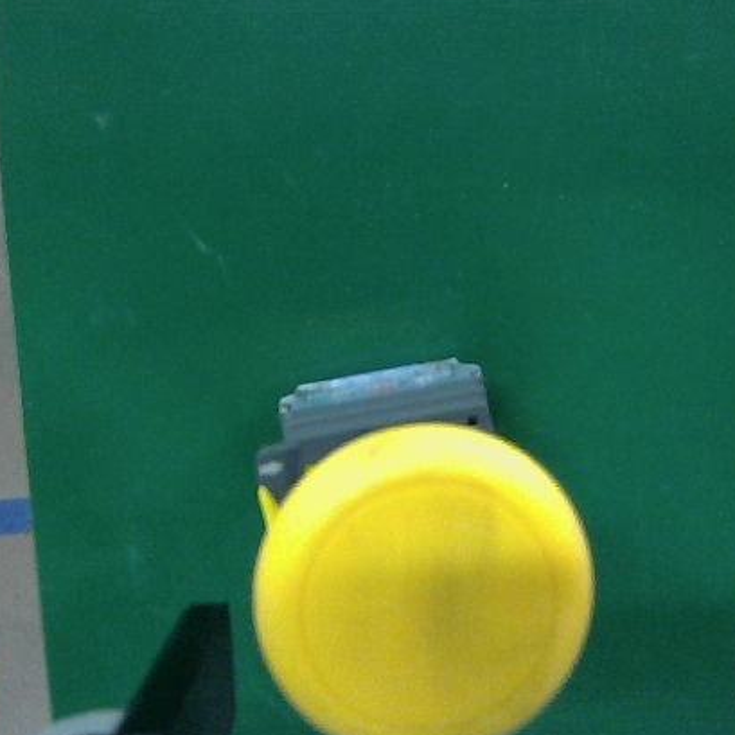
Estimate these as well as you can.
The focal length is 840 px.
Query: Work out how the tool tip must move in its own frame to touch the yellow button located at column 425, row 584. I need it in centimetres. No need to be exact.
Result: 1 cm left, then 2 cm up, then 3 cm back
